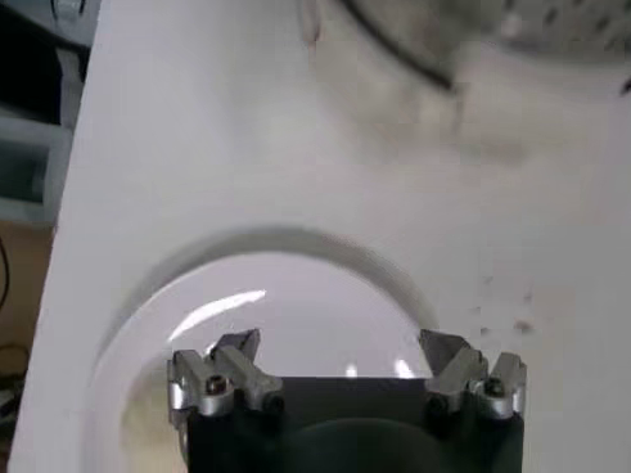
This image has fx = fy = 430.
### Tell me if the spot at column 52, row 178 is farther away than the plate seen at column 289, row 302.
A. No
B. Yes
B

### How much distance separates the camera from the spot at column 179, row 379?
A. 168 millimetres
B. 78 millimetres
A

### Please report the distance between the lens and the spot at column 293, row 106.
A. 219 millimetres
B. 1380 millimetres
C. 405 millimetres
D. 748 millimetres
C

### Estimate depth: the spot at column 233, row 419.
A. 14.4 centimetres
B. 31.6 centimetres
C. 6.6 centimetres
A

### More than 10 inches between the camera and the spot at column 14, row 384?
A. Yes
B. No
A

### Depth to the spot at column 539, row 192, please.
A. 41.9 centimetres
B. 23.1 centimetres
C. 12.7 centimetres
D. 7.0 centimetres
A

